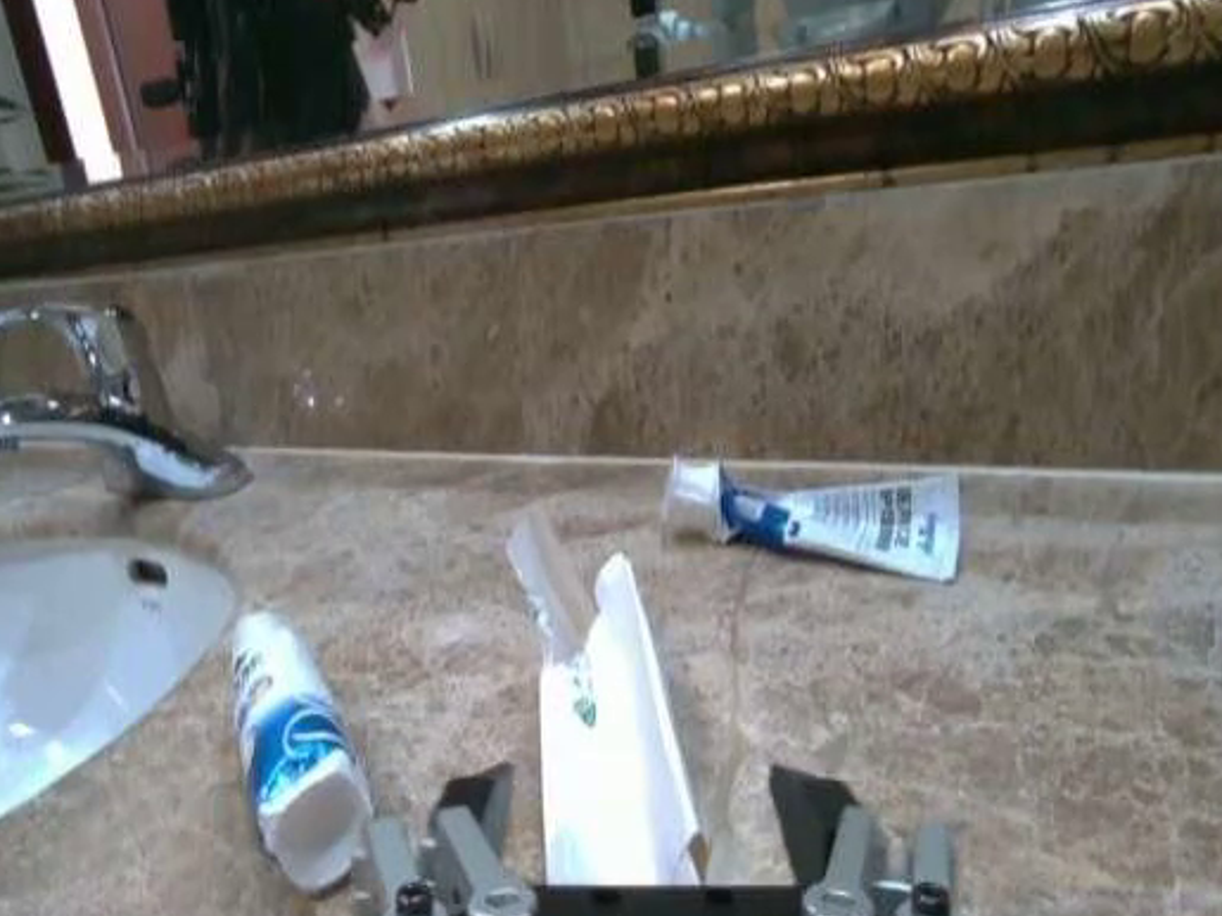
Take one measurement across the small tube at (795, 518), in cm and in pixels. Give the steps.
True size ≈ 14.7 cm
Opposite edges: (662, 510), (956, 528)
Apparent size = √((956 − 662)² + (528 − 510)²) = 295 px
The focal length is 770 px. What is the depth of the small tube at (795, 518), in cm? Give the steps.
Depth = focal length × true size ÷ apparent size = 770 × 14.7 ÷ 295 = 38.4 cm
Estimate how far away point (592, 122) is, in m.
0.448
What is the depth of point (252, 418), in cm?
64.0
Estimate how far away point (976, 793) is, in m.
0.257
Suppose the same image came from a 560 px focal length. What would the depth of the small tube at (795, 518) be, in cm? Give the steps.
Depth = focal length × true size ÷ apparent size = 560 × 14.7 ÷ 295 = 27.9 cm
